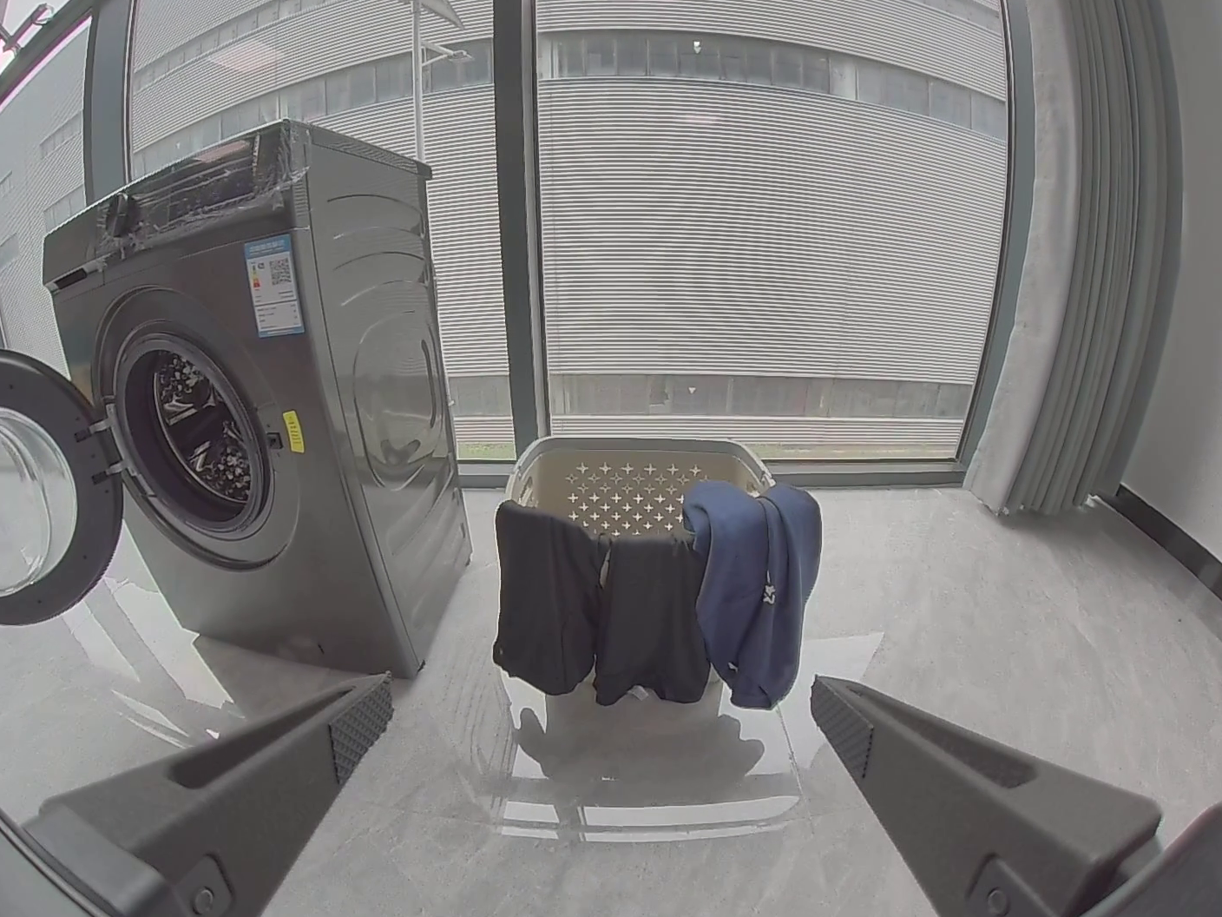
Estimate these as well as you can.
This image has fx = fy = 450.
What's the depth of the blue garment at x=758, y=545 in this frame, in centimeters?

51.7 centimeters

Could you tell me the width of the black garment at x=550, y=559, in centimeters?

13.4 centimeters

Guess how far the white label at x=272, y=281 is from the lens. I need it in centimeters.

41.4 centimeters

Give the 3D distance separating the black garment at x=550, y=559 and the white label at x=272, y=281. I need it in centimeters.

46.0 centimeters

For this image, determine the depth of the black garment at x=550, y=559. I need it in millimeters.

553 millimeters

